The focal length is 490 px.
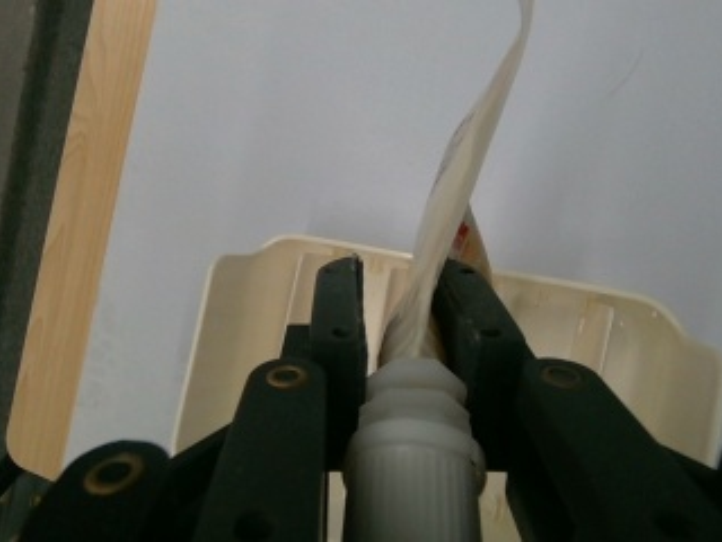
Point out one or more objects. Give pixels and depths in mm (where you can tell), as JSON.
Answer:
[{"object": "pouch", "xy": [459, 170]}, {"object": "white ribbed spout cap", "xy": [414, 450], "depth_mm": 69}, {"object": "tray", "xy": [587, 328], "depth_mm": 278}]

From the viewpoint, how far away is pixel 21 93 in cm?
115.2

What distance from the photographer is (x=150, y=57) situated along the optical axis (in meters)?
0.372

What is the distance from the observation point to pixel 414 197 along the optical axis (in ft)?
1.031

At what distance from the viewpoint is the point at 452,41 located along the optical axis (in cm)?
31.1

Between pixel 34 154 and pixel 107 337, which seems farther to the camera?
pixel 34 154

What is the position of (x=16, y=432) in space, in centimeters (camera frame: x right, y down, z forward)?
(-30.1, 14.1, 41.5)

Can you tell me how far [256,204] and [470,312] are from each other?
0.277 metres

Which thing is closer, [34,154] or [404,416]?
[404,416]

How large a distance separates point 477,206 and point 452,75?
0.279 ft

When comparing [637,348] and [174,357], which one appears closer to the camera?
[637,348]

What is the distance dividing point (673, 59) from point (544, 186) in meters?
0.096

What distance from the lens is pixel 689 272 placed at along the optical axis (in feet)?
0.893

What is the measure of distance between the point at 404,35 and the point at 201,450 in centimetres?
31.2

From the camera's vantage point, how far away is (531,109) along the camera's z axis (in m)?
0.297

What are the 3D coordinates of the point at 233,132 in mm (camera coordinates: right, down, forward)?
(-92, -100, 350)

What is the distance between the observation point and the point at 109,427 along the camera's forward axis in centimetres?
36.9

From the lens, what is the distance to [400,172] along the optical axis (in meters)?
0.317
